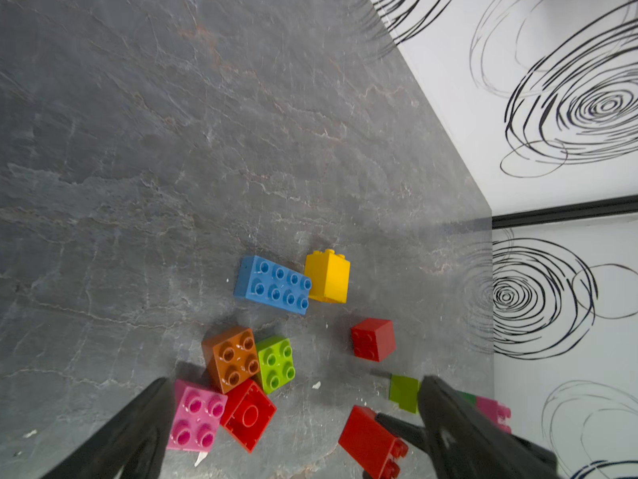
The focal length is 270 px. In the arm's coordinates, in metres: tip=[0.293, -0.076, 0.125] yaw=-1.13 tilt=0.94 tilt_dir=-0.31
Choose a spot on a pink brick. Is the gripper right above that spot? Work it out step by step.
Pink brick: at (196, 415)
Going straight down, the gripper lands at: (175, 343)
Offset right in the picture ~ 0.008 m
Offset up in the picture ~ -0.038 m
Picture right, in the arm's axes = (cos(yaw), sin(yaw)) = (cos(-1.13), sin(-1.13)) = (0.427, -0.904)
Picture up, in the arm's axes = (-sin(yaw), cos(yaw)) = (0.904, 0.427)
Move = offset right * picture right + offset up * picture up = 0.008 * (0.427, -0.904) + (-0.038) * (0.904, 0.427) = (-0.031, -0.023) m
Goal = tip + move = (0.293, -0.076) + (-0.031, -0.023) = (0.262, -0.099) m
Distance to move = sqrt((-0.031)**2 + (-0.023)**2) = 0.039 m
Lined up (within 0.02 m)? 0.039 >= 0.02, so no
